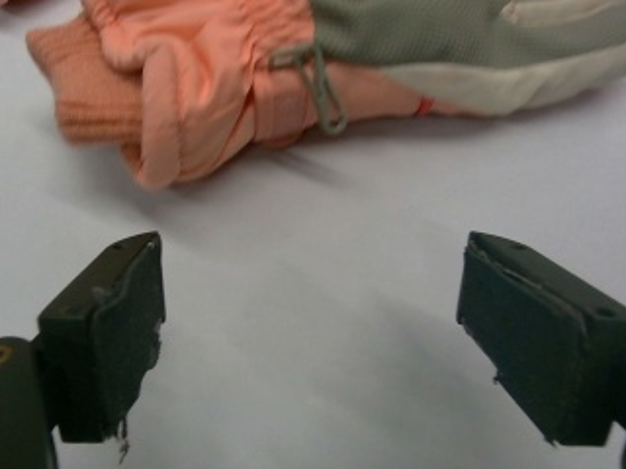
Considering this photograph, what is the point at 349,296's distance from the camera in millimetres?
136

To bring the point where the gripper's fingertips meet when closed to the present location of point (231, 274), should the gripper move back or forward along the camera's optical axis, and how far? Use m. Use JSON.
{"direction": "forward", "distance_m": 0.026}

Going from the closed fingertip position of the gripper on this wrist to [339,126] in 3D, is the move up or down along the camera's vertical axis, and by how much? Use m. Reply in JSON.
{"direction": "up", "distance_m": 0.043}

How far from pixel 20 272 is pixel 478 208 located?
15.9 centimetres

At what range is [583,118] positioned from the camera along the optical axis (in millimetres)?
172

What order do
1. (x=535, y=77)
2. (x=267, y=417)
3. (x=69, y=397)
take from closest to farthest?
1. (x=69, y=397)
2. (x=267, y=417)
3. (x=535, y=77)

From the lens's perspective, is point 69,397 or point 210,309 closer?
point 69,397

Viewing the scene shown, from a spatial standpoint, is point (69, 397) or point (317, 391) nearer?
point (69, 397)

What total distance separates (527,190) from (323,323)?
0.087 metres

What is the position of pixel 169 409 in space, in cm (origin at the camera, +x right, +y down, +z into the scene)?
(-4.1, 5.0, 11.8)

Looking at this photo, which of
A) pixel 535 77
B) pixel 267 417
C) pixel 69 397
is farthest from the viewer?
pixel 535 77

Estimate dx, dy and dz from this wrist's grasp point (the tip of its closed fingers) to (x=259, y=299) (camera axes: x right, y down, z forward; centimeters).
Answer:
(-1.6, 1.4, 2.2)

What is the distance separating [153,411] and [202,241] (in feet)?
0.182

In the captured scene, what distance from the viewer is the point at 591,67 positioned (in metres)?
0.153

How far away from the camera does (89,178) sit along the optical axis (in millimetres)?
157

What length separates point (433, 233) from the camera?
0.147 m

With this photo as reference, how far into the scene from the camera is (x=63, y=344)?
61 mm

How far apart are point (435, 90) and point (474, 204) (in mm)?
41

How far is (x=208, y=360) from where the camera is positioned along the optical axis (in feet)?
0.411

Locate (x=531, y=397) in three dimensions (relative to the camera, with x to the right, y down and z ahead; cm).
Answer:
(3.8, 2.9, 7.8)

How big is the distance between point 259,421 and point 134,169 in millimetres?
89

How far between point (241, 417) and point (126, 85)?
10.5cm

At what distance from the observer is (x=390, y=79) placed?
0.456 ft

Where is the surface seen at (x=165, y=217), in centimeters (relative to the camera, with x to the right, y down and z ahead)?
(-5.3, -0.6, 14.8)

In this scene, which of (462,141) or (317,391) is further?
(462,141)

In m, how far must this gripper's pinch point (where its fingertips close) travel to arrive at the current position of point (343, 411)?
0.045

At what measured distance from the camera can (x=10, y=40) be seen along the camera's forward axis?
19.5 cm
